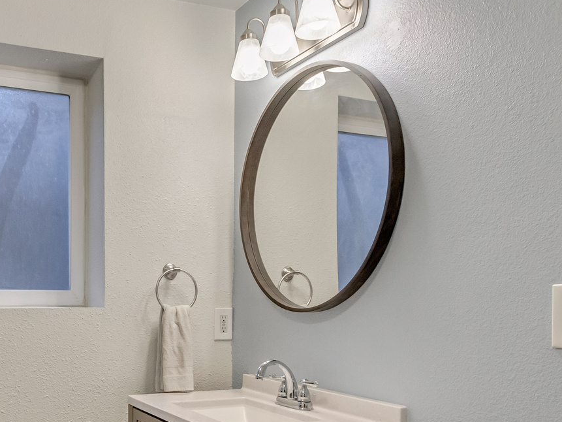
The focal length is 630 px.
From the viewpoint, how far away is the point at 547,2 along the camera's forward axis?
4.45ft

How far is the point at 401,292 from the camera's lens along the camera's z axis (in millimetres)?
1582

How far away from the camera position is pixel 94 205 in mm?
2074

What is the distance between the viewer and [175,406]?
68.0 inches

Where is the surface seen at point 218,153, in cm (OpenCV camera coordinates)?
(-23, -19, 225)

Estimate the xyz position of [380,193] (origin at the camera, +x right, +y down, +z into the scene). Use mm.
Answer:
(224, -34, 1639)

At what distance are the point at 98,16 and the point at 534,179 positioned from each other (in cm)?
141

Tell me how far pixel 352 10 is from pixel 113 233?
3.07ft

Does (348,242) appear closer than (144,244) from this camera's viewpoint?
Yes

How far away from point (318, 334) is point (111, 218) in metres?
0.75

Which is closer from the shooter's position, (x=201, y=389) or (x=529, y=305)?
(x=529, y=305)

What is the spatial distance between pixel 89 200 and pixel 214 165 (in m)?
0.45

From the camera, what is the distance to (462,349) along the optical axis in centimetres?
142

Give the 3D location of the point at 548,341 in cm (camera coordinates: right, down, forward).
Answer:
(47, 25, 126)

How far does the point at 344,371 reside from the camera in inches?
67.5

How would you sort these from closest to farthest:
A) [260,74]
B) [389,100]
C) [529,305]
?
[529,305]
[389,100]
[260,74]

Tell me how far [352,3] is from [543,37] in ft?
1.91

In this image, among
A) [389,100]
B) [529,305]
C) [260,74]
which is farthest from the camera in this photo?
[260,74]

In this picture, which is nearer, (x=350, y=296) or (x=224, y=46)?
(x=350, y=296)

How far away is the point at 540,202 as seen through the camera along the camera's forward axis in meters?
1.31

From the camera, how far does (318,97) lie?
74.1 inches

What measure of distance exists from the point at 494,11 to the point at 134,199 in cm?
113

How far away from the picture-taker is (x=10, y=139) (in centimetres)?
205
